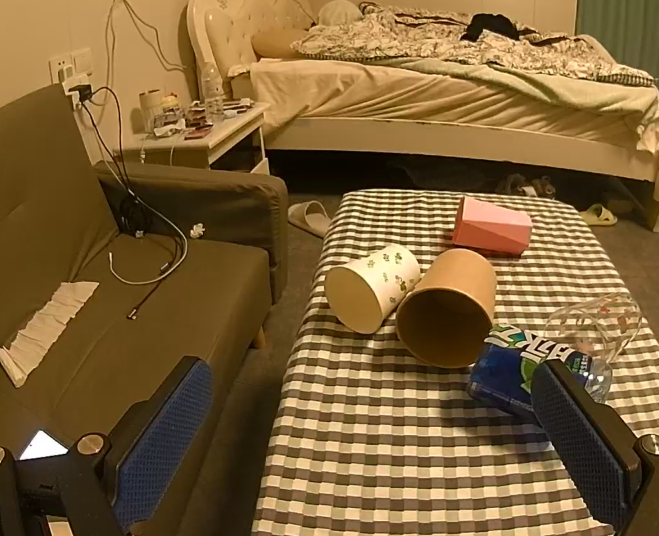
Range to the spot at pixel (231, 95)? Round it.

155 cm.

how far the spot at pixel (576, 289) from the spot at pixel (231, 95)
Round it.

155 cm.

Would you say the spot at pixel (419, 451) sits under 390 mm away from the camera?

Yes.

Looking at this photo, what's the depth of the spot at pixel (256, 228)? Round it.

91 cm.

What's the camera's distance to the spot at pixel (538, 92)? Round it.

122 cm.

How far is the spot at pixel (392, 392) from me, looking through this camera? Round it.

33 cm.

